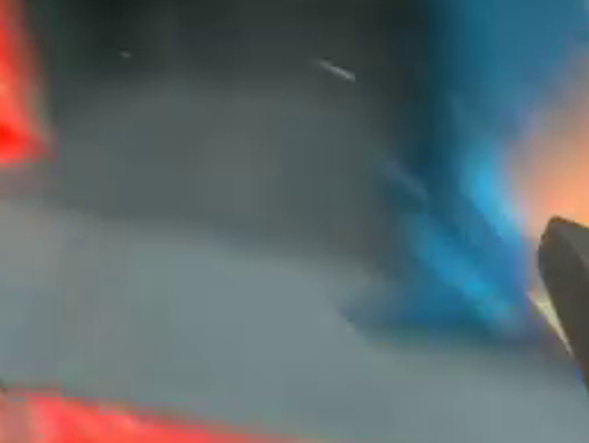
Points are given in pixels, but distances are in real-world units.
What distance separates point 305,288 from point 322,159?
111 mm

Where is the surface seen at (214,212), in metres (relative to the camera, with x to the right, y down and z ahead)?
(-0.046, -0.005, 0.423)

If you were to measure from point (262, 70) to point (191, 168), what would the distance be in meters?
0.12

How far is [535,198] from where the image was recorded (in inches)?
12.67

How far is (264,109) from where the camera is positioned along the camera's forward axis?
1.653ft

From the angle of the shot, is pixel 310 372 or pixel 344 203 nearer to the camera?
pixel 310 372

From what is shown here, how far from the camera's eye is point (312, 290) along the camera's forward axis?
0.37 m

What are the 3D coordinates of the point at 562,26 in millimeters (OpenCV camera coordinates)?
(105, -77, 313)

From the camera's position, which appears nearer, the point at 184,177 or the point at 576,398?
the point at 576,398

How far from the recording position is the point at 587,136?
0.32 metres

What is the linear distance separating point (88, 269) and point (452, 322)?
0.19 m

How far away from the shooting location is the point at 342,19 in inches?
20.64

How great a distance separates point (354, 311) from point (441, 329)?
4.1 cm

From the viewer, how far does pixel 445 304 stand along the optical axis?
0.35 meters

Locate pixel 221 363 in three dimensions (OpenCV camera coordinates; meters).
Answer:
(-0.034, 0.065, 0.338)

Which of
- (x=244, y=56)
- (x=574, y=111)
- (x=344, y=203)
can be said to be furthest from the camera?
(x=244, y=56)

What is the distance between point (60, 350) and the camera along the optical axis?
1.134 ft

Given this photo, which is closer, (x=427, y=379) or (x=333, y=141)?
(x=427, y=379)

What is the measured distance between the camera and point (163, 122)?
1.622 feet

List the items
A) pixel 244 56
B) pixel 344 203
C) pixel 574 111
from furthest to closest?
pixel 244 56, pixel 344 203, pixel 574 111

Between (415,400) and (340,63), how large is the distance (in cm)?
29.2

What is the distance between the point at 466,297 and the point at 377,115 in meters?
0.19

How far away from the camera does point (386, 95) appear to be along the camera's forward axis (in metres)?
0.51
